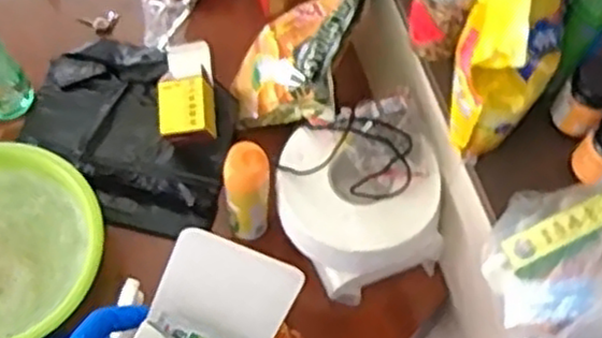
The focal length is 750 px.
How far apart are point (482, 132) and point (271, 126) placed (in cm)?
37.9

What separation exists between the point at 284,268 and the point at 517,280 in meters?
0.502

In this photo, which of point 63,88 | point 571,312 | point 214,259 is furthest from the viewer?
point 63,88

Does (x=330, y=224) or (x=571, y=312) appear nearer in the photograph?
(x=571, y=312)

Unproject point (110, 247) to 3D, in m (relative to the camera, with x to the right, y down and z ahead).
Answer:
(-0.296, 0.121, 1.142)

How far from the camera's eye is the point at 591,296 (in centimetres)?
82.7

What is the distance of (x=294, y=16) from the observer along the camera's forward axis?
1.233 meters

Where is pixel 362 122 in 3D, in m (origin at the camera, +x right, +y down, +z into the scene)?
(0.085, -0.064, 1.067)

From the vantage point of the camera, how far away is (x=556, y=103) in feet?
3.277

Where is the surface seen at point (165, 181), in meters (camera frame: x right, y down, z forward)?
(-0.222, 0.021, 1.214)

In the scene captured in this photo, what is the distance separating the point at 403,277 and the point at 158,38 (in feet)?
1.984

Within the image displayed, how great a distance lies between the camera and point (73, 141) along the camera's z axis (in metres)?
1.258

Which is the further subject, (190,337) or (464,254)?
(464,254)

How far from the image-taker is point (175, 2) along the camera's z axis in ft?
4.466

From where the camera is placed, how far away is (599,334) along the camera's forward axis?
81.5cm

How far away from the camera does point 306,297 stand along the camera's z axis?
3.862 ft

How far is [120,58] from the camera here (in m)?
1.301

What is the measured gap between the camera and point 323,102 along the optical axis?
1.118m

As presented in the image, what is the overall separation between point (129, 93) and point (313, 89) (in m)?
0.350

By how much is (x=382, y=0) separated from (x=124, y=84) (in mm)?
456

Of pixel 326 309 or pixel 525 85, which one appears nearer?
pixel 525 85

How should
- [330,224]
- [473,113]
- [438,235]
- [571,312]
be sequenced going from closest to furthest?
[571,312]
[473,113]
[330,224]
[438,235]

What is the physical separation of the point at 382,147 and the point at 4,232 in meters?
0.579
